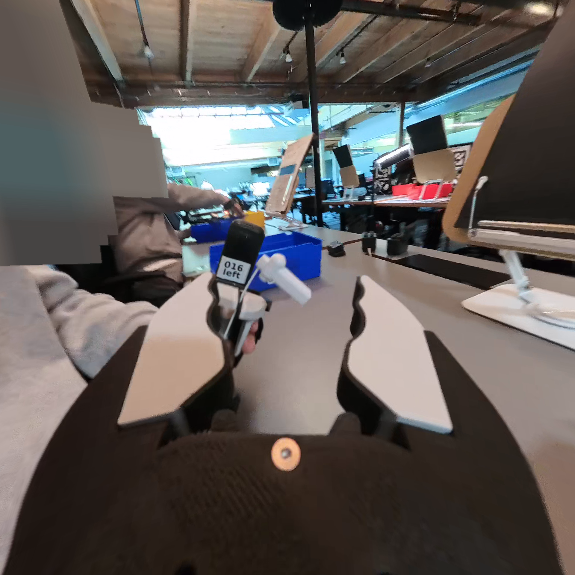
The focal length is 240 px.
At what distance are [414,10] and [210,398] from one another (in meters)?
5.46

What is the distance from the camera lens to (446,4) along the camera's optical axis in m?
3.69

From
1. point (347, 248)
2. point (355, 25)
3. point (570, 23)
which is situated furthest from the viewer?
point (355, 25)

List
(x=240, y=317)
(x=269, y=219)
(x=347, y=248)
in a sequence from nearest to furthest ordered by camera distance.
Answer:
(x=240, y=317)
(x=347, y=248)
(x=269, y=219)

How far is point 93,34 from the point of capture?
10.534ft

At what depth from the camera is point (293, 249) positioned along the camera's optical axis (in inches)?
23.61

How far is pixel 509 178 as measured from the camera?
359mm

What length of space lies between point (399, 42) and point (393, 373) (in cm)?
644.9

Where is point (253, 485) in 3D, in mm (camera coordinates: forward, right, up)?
(46, -7, -38)

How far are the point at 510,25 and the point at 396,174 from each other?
416.5cm

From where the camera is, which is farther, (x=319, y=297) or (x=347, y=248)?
(x=347, y=248)

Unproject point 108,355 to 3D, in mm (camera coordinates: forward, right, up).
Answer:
(340, -253, -96)

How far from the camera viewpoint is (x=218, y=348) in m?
0.08

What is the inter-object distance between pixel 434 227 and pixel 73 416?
2.29 metres

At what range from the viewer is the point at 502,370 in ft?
0.99

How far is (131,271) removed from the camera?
1.04 meters

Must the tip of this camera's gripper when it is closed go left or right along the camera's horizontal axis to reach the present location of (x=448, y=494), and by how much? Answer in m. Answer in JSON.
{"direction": "right", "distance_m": 0.031}

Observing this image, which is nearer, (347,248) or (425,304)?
(425,304)

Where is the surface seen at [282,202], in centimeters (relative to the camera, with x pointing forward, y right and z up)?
(136.0, -3.0, 48.0)

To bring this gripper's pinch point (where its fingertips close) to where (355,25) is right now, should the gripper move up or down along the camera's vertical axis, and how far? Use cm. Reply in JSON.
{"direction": "up", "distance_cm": 397.3}

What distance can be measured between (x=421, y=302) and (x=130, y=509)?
1.723 feet

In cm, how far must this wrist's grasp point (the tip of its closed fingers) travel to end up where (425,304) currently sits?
42.2

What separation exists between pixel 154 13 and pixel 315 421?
5379 millimetres

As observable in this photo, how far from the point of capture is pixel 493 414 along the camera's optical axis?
0.06m

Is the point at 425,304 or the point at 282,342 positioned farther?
the point at 425,304

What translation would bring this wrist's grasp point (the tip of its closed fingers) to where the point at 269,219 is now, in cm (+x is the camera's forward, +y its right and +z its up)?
(177.7, -13.9, 53.8)

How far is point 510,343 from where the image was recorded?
0.34m
